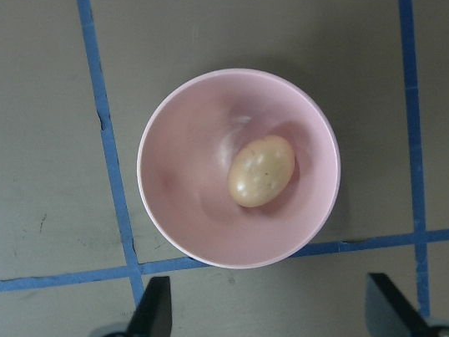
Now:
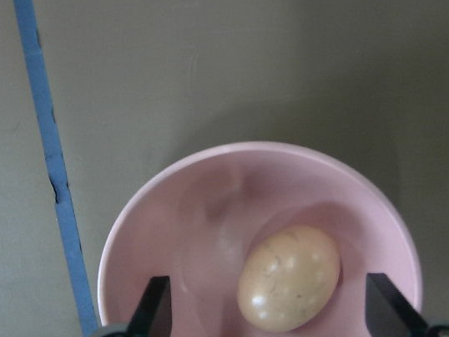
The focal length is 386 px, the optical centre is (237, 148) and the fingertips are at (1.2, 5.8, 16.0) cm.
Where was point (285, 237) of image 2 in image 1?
[258, 140]
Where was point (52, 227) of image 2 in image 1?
[98, 147]
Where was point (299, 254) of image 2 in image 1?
[267, 151]
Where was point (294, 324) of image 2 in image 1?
[263, 200]
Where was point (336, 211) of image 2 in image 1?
[293, 127]
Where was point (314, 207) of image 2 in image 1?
[279, 126]
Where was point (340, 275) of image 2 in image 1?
[296, 171]
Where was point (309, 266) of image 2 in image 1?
[273, 160]
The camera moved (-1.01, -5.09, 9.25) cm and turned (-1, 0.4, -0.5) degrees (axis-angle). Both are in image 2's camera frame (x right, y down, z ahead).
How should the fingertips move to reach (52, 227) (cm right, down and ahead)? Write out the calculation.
Match in image 1: (98, 147)
Lens distortion: small
With the camera's turn undone = (98, 147) rotated by (1, -0.4, 0.5) degrees = (95, 139)
Shift in y = 139 - 227 = -88 px
Pixels from centre = 139 - 148 = -9 px
Depth = (focal length · move down - pixels from centre · move ahead) / shift = (386 · (-5.09) - (-9) · 9.25) / (-88) = (-1964.74 - (-83.25)) / (-88) = -1881.49 / (-88) = 21.4 cm
Right of the camera = (x - centre x) · depth / focal length = (52 - 237) · 21.4 / 386 = -10.3 cm
Down from the camera = (y - centre y) · depth / focal length = (227 - 148) · 21.4 / 386 = 4.4 cm
Offset = (right, down, depth) - fingertips = (-10.3, 4.4, 21.4) - (1.2, 5.8, 16.0) = (-11.5, -1.4, 5.4) cm
Would the fingertips close on that exact spot? no
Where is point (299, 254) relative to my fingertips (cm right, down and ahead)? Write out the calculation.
Match in image 1: (267, 151)
Lens distortion: small
With the camera's turn undone = (267, 151) rotated by (1, -0.4, 0.5) degrees = (264, 145)
Shift in y = 145 - 254 = -109 px
Pixels from centre = 145 - 148 = -3 px
Depth = (focal length · move down - pixels from centre · move ahead) / shift = (386 · (-5.09) - (-3) · 9.25) / (-109) = (-1964.74 - (-27.75)) / (-109) = -1936.99 / (-109) = 17.8 cm
Right of the camera = (x - centre x) · depth / focal length = (299 - 237) · 17.8 / 386 = 2.9 cm
Down from the camera = (y - centre y) · depth / focal length = (254 - 148) · 17.8 / 386 = 4.9 cm
Offset = (right, down, depth) - fingertips = (2.9, 4.9, 17.8) - (1.2, 5.8, 16.0) = (1.7, -0.9, 1.8) cm
Would the fingertips close on that exact spot? no
